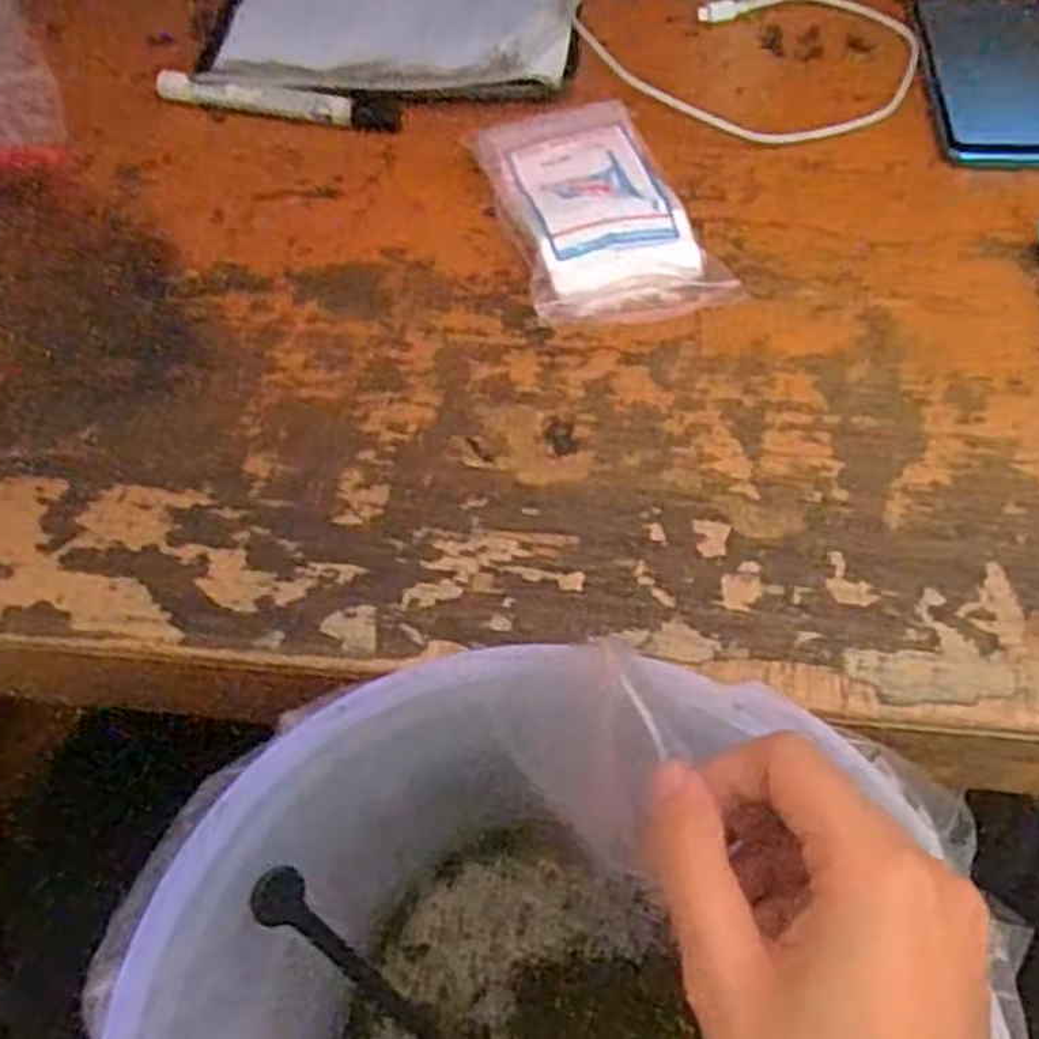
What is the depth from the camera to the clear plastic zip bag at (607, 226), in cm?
48.5
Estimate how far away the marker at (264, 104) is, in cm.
55.8
